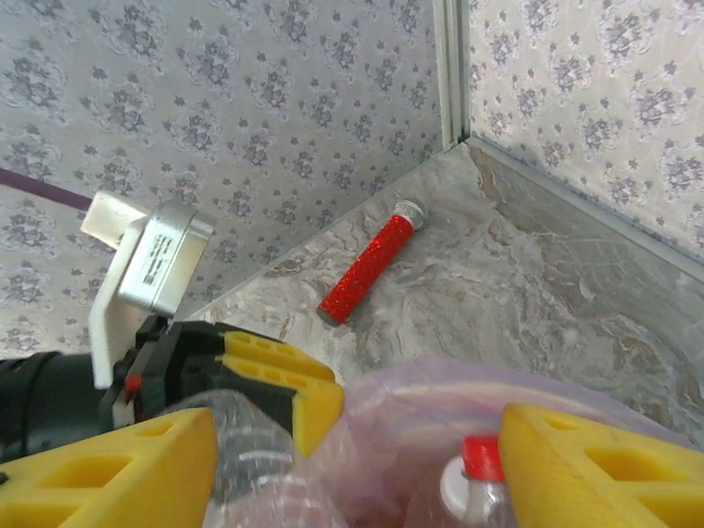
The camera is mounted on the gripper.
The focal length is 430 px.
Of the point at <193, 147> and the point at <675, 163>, the point at <193, 147> is higher.
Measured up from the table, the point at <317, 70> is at 21.9 centimeters.
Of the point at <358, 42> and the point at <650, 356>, the point at <650, 356> is lower.
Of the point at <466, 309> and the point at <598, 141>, the point at <466, 309> is lower.
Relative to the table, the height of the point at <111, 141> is 26.8 centimeters.
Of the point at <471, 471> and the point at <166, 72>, the point at <166, 72> is higher.
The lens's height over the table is 50.6 centimeters.
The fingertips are 41.2 centimeters off the table.
